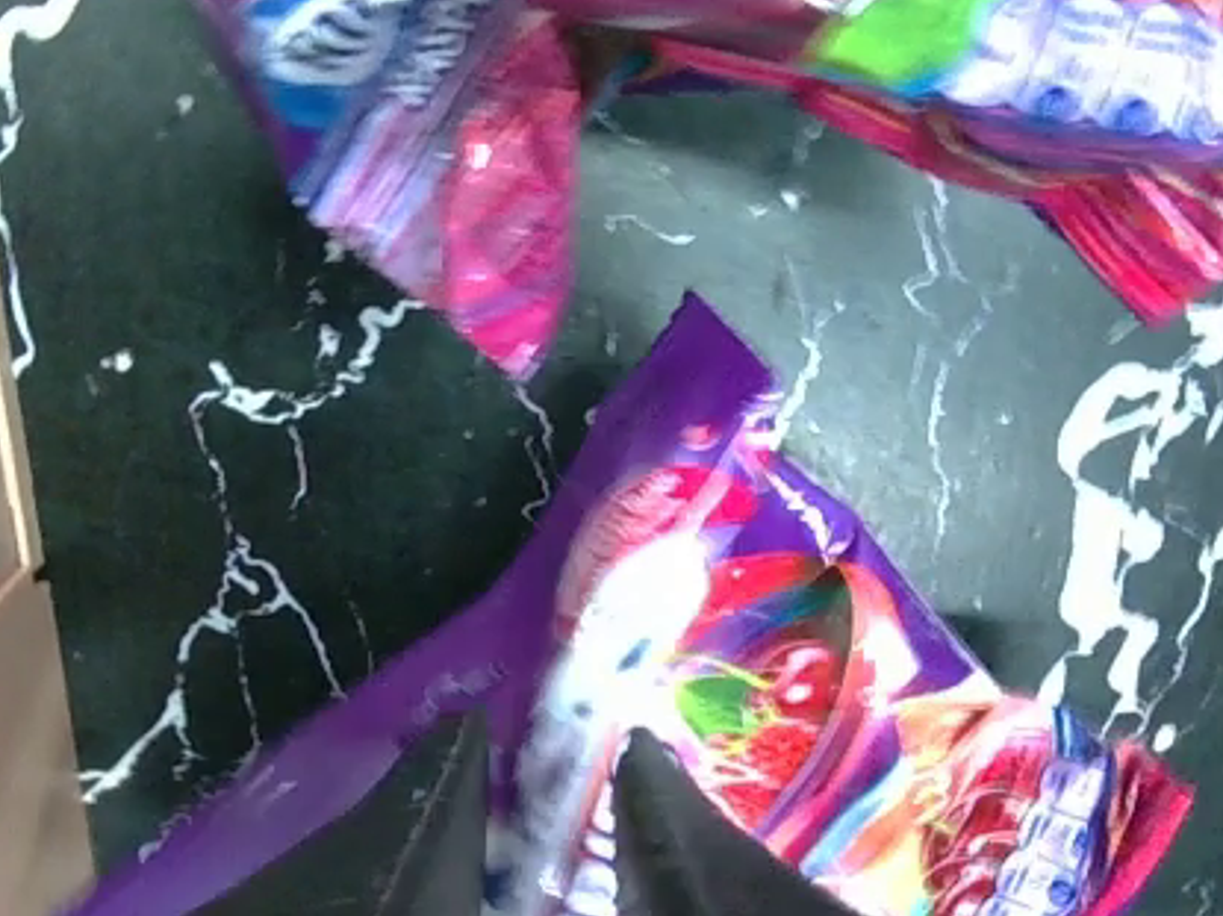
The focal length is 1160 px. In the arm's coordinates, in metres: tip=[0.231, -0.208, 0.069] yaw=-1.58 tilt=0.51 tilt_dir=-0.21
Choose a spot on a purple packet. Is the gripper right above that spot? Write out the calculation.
Purple packet: at (817, 740)
Spot straight below the gripper: (545, 746)
Error right in the image ≈ 0.040 m
Error up in the image ≈ -0.007 m
Image right, in the arm's axes = (cos(yaw), sin(yaw)) = (cos(-1.58), sin(-1.58)) = (-0.009, -1.000)
Image up, in the arm's axes = (-sin(yaw), cos(yaw)) = (1.000, -0.009)
Move = error right × image right + error up × image up = 0.040 × (-0.009, -1.000) + (-0.007) × (1.000, -0.009) = (-0.007, -0.040) m
Target = tip + move = (0.231, -0.208) + (-0.007, -0.040) = (0.224, -0.248) m
Distance to move = √((-0.007)² + (-0.040)²) = 0.041 m
Lined up (within 0.02 m)? 0.041 ≥ 0.02, so no
